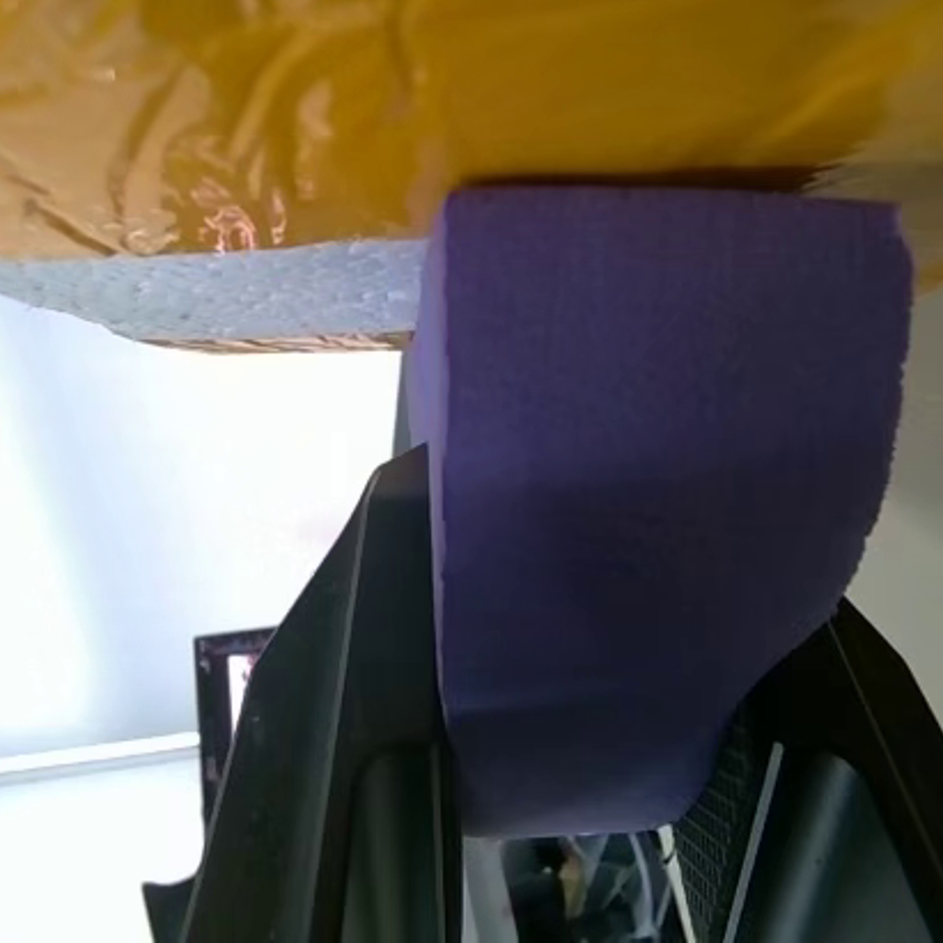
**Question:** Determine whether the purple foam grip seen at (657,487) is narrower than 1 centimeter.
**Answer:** No

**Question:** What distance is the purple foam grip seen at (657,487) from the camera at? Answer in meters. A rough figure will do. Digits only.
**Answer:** 0.06

